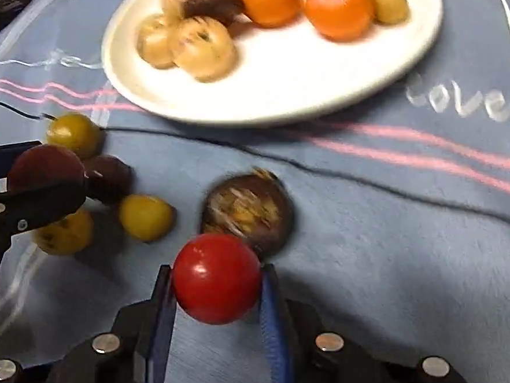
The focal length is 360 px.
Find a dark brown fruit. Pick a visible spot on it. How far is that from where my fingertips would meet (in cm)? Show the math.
Where the fingertips would meet: pixel (221, 283), depth ~ 12.9 cm
Dark brown fruit: pixel (109, 177), depth ~ 21.2 cm
Forward = object depth - fingertip depth = 21.2 - 12.9 = 8.3 cm
Right of the fingertips ~ -6.8 cm
Down from the fingertips ~ -4.2 cm
Distance = sqrt(forward**2 + right**2 + down**2) = sqrt(8.3**2 + (-6.8)**2 + (-4.2)**2) = 11.5 cm
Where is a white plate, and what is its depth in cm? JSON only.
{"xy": [292, 75], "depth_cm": 21.4}
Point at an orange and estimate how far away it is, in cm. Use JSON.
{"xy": [337, 7], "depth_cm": 19.0}
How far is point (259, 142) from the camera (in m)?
0.202
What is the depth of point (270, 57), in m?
0.229
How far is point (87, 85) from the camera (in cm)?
29.6
